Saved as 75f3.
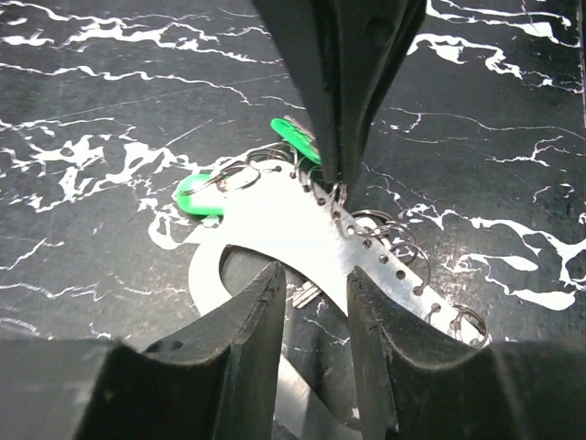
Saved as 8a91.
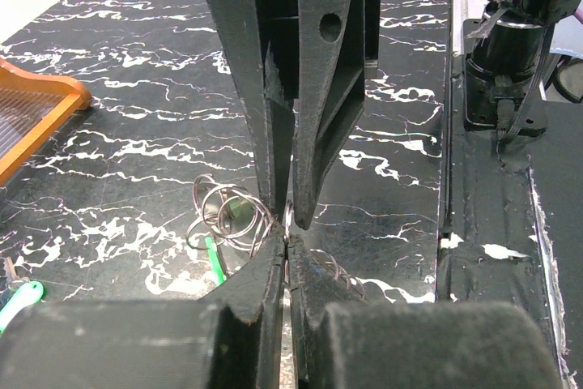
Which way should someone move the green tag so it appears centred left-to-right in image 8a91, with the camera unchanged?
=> right
